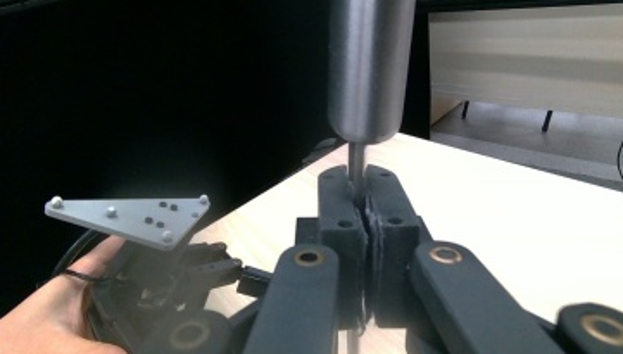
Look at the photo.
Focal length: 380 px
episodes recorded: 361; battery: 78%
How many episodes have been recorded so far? 361 episodes
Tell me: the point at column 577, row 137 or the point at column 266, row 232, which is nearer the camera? The point at column 266, row 232
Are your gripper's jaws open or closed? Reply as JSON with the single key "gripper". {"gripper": "closed"}
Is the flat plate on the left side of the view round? No, the plate is roughly triangular.
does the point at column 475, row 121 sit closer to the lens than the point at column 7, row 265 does Nope
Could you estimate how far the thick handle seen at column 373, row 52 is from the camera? 7.5 cm
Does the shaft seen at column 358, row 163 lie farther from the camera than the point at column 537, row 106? Nope
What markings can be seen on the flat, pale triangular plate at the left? Small dark dots
